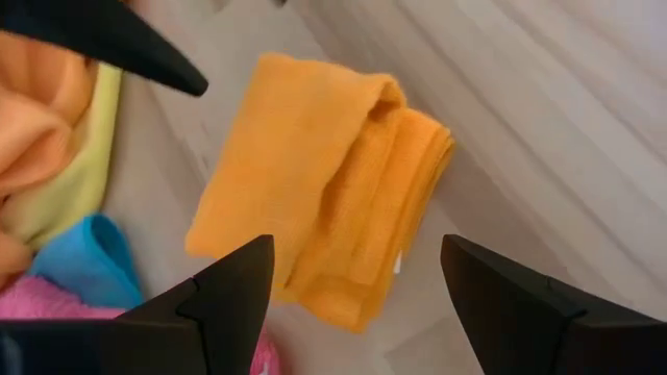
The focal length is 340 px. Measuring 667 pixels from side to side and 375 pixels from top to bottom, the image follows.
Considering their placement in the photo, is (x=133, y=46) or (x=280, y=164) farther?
(x=280, y=164)

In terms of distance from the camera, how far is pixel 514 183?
0.163 m

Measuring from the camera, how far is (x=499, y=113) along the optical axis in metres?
0.171

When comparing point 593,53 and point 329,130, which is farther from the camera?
point 593,53

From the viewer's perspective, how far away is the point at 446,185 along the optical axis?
0.564ft

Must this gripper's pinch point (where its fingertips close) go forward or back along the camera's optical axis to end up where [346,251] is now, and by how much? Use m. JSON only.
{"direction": "forward", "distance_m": 0.038}

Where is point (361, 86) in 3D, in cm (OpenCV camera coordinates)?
(1.2, -4.3, 14.2)

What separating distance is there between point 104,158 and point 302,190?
172 millimetres

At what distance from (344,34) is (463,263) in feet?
0.534

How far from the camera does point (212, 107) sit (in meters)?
0.224

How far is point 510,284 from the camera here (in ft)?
0.240

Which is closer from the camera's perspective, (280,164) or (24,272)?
(280,164)

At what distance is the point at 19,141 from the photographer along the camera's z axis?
206 mm

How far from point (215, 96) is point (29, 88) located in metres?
0.127

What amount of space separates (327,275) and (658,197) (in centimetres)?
14.8

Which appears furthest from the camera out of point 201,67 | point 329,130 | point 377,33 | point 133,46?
point 201,67

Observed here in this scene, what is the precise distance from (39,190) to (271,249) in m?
0.205

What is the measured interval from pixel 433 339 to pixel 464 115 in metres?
0.113

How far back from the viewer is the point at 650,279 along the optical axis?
14.1cm

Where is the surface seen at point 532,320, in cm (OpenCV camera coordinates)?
(4.0, 2.6, 6.7)

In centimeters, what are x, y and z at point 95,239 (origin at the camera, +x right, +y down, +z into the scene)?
(-14.5, 3.1, 20.5)

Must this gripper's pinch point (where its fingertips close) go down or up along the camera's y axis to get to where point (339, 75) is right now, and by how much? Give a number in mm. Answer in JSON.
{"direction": "up", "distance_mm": 69}

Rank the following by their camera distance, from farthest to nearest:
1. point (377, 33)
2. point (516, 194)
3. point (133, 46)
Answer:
point (377, 33), point (516, 194), point (133, 46)

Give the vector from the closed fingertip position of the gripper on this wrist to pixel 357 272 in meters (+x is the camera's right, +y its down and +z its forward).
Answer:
(0.000, 0.018, 0.040)

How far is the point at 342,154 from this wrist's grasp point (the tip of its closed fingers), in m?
0.043

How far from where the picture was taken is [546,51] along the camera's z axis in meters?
0.169

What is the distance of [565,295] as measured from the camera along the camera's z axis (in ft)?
0.219
